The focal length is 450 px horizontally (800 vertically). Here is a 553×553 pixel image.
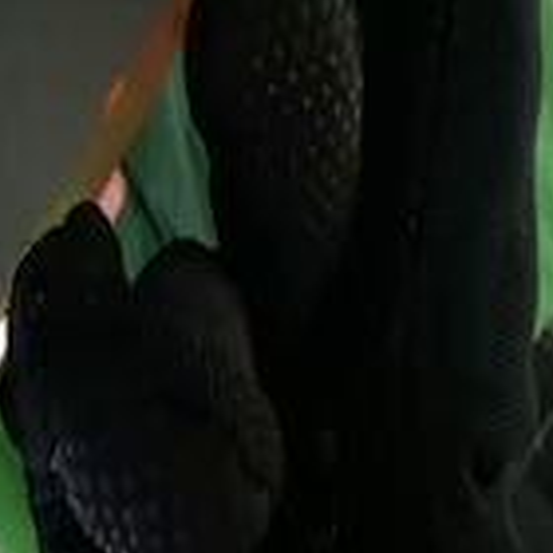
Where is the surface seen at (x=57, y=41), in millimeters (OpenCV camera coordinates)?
(-96, -58, 189)

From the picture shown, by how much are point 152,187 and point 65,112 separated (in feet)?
1.64

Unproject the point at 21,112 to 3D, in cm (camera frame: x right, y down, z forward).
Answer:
(-11.2, -4.1, 18.8)

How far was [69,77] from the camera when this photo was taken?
0.710 ft

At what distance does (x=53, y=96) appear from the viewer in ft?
0.69

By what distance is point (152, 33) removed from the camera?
0.31 metres

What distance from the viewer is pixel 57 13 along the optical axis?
0.585 ft

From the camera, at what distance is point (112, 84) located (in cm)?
28.9

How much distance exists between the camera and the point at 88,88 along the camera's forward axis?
0.832 ft

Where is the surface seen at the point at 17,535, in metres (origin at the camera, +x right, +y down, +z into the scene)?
(-0.840, 0.472, 1.363)

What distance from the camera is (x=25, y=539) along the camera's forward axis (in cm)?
137.0

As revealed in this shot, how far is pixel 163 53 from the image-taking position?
0.38m

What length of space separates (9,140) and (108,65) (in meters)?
0.08

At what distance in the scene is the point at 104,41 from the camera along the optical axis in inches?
9.43
